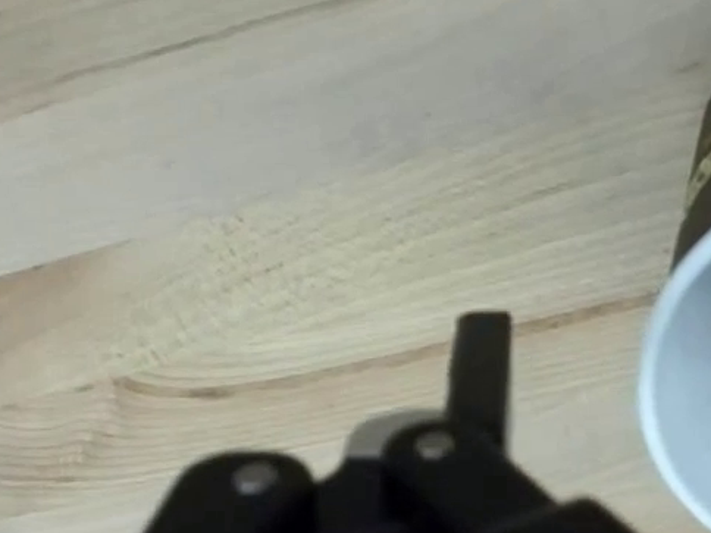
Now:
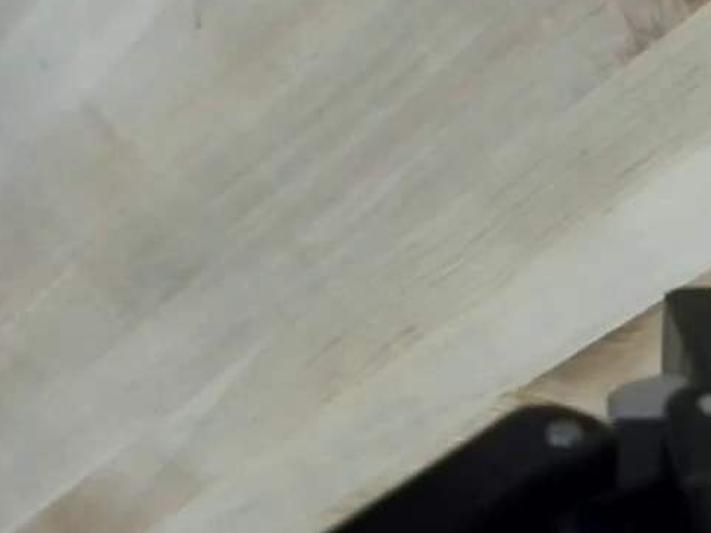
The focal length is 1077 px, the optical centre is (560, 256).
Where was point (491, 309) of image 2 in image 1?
out of view
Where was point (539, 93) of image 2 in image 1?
out of view
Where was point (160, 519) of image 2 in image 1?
out of view
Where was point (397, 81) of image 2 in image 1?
out of view
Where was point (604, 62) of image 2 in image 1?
out of view
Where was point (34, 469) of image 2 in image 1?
out of view
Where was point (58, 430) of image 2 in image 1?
out of view
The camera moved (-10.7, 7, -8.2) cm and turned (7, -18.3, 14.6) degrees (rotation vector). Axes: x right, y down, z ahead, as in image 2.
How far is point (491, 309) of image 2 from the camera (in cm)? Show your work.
Same point in image 1: out of view, so can't triangulate
Depth by eye: about 46.1 cm
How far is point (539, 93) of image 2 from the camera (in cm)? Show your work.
Same point in image 1: out of view, so can't triangulate
Depth by eye: about 41.3 cm
